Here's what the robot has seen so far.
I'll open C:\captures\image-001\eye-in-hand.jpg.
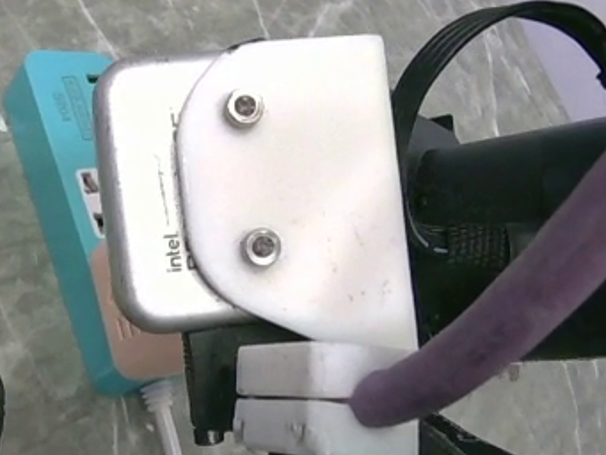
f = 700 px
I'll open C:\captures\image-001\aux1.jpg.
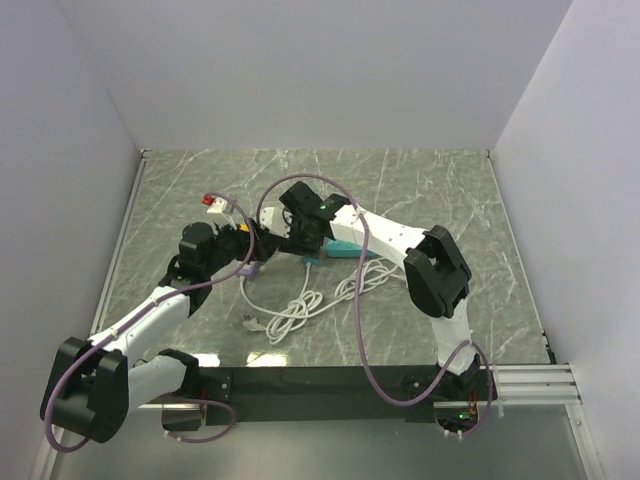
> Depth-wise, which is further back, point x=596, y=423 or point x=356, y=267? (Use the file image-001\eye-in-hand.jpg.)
point x=596, y=423
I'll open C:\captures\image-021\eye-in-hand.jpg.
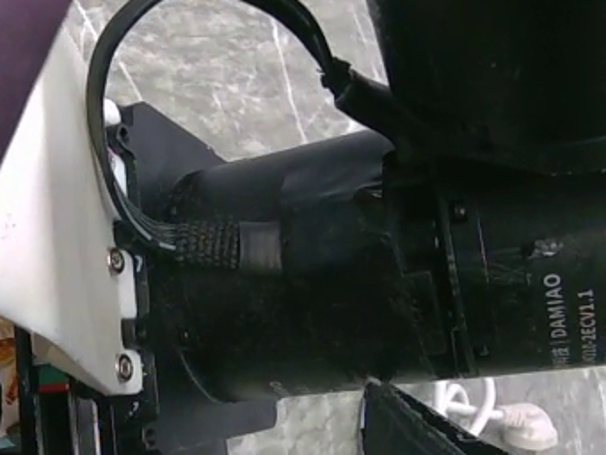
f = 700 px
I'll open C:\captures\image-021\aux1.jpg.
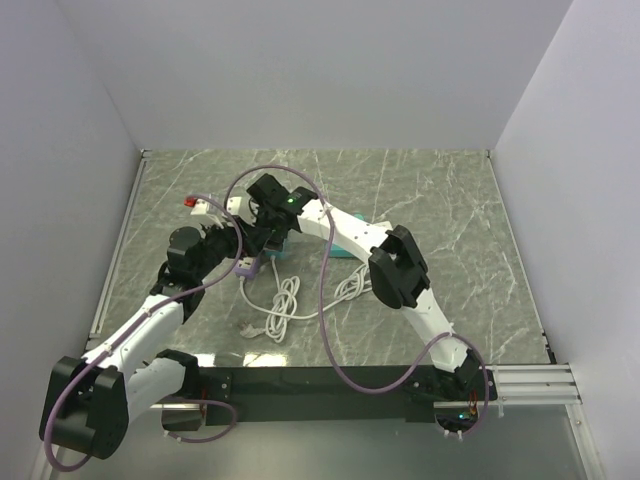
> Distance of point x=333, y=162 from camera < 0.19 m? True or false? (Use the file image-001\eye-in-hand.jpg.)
true
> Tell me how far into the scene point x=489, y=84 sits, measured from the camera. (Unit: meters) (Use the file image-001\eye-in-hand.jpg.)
roughly 0.669 m
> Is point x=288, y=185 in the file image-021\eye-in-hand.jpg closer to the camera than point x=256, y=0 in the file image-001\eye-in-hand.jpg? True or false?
true
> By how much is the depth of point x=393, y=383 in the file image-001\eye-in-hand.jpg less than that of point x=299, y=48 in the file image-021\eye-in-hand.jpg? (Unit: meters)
0.504 m
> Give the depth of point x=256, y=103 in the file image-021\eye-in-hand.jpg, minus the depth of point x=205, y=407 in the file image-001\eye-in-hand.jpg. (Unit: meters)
0.412 m
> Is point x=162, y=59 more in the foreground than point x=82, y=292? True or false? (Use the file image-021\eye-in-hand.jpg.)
false
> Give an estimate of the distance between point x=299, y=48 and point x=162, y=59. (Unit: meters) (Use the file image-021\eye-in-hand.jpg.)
roughly 0.150 m
